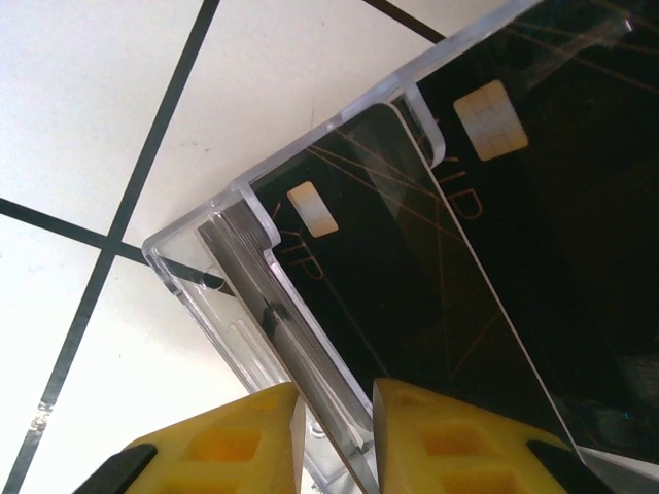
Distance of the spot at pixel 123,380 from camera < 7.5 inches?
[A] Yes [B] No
A
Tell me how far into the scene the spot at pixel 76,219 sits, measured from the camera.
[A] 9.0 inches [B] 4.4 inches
B
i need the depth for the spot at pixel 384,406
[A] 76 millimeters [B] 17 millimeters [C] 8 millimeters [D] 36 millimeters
A
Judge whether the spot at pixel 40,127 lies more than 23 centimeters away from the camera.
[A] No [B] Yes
A
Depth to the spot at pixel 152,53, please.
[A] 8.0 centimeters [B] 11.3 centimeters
B
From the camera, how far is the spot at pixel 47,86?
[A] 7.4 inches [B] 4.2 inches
B
